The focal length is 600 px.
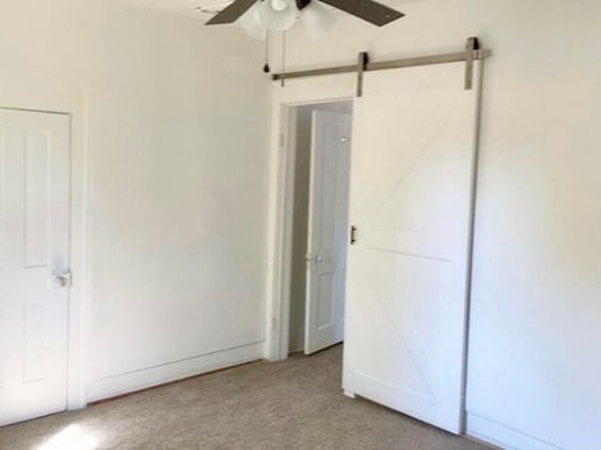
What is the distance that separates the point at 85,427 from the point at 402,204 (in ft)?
7.81

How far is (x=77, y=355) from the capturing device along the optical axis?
3.83 meters

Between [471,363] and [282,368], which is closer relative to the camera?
[471,363]

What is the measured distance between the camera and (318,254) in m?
5.07

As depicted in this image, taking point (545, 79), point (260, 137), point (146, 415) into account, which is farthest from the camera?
point (260, 137)

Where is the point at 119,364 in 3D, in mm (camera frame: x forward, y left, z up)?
(4061, 1242, -959)

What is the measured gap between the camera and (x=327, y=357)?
5.06 m

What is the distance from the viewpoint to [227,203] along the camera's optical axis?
456 cm

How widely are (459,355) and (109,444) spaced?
2092mm

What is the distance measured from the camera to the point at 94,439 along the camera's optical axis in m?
3.40

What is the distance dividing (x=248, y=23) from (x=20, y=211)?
1.90 m

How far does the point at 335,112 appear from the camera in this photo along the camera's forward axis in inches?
198

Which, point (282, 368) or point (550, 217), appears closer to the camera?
point (550, 217)

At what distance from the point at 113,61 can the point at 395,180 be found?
198 cm

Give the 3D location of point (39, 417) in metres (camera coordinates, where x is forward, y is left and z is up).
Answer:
(3.66, 1.62, -1.20)

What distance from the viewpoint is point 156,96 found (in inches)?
160

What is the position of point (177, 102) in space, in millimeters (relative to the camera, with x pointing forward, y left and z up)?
(4192, 867, 867)

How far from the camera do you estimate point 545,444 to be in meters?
3.28

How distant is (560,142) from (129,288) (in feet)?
9.27

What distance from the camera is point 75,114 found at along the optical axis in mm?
3695

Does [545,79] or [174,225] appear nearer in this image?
[545,79]

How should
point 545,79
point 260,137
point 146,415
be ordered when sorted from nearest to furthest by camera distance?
point 545,79 → point 146,415 → point 260,137

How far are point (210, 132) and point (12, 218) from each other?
5.01 ft
